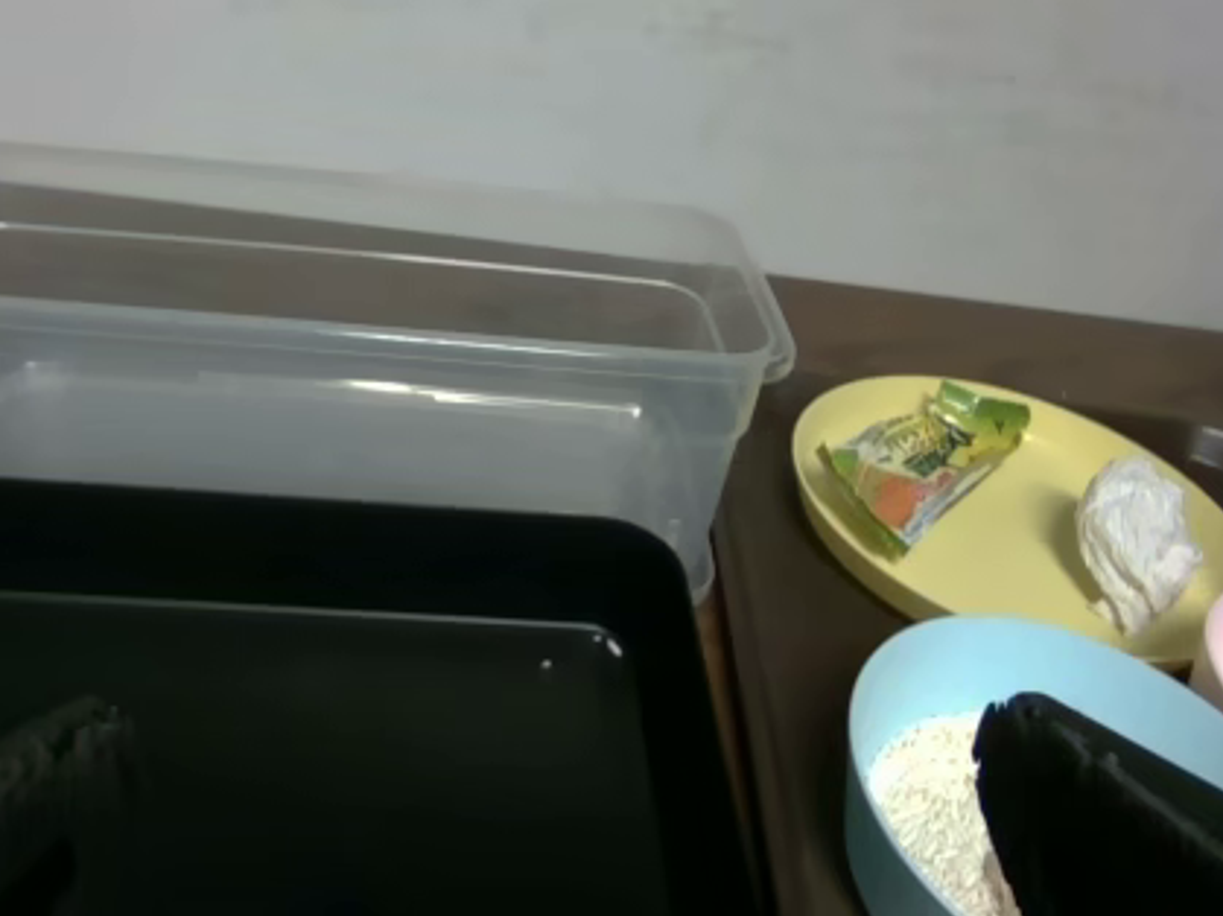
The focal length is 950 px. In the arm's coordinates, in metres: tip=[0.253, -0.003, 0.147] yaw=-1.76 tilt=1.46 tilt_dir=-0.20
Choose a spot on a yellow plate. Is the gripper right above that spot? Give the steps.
Yellow plate: at (1011, 555)
Where the gripper would land: below the image
Error right in the image ≈ 0.206 m
Error up in the image ≈ 0.233 m
Image right, in the arm's axes = (cos(yaw), sin(yaw)) = (cos(-1.76), sin(-1.76)) = (-0.188, -0.982)
Image up, in the arm's axes = (-sin(yaw), cos(yaw)) = (0.982, -0.188)
Move = error right · image right + error up · image up = 0.206 · (-0.188, -0.982) + 0.233 · (0.982, -0.188) = (0.190, -0.246) m
Target = tip + move = (0.253, -0.003) + (0.190, -0.246) = (0.443, -0.249) m
Length of the move = √(0.190² + (-0.246)²) = 0.311 m
Lined up (within 0.02 m)? 0.311 ≥ 0.02, so no
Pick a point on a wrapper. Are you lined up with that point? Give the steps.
Wrapper: at (920, 453)
Where the gripper would land: below the image
Error right in the image ≈ 0.182 m
Error up in the image ≈ 0.285 m
Image right, in the arm's axes = (cos(yaw), sin(yaw)) = (cos(-1.76), sin(-1.76)) = (-0.188, -0.982)
Image up, in the arm's axes = (-sin(yaw), cos(yaw)) = (0.982, -0.188)
Move = error right · image right + error up · image up = 0.182 · (-0.188, -0.982) + 0.285 · (0.982, -0.188) = (0.246, -0.232) m
Target = tip + move = (0.253, -0.003) + (0.246, -0.232) = (0.499, -0.235) m
Length of the move = √(0.246² + (-0.232)²) = 0.338 m
Lined up (within 0.02 m)? 0.338 ≥ 0.02, so no
